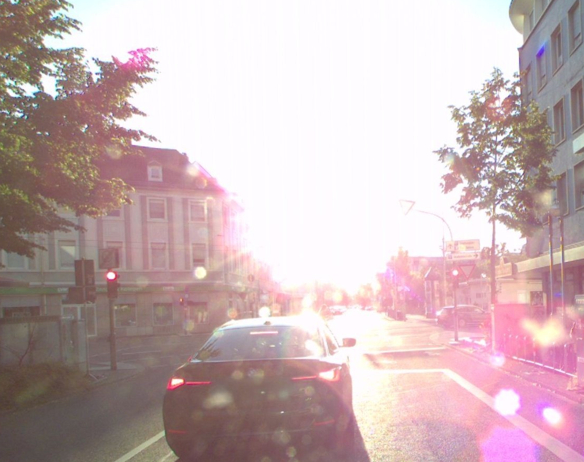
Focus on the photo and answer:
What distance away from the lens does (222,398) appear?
4.82 metres

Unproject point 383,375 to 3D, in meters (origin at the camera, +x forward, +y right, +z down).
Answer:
(11.15, 2.08, 3.21)

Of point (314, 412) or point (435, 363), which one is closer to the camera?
point (314, 412)

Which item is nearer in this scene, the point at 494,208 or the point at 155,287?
the point at 494,208

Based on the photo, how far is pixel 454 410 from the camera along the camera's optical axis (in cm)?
695

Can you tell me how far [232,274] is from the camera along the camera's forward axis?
47.4 m

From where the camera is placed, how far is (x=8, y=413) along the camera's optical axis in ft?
32.8

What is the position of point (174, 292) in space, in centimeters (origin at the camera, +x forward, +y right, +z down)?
(4291, -849, 492)

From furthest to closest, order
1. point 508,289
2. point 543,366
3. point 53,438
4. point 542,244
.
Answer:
1. point 508,289
2. point 542,244
3. point 543,366
4. point 53,438

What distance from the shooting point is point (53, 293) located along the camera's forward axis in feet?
132

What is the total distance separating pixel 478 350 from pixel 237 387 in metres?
12.5

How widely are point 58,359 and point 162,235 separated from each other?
3011 cm

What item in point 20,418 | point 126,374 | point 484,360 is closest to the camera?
point 20,418

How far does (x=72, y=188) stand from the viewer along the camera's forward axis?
1150 centimetres

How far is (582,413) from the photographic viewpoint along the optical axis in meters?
6.12

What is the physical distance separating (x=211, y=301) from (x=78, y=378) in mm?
31131

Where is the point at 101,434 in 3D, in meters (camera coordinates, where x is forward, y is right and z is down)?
(7.33, -2.43, 2.71)

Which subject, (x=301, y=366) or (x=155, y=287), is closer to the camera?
(x=301, y=366)

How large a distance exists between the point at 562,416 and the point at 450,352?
1012 cm

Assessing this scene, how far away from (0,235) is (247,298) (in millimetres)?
39611

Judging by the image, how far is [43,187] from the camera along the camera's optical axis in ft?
37.4

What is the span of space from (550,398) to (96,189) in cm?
980

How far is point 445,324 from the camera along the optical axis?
3060 centimetres
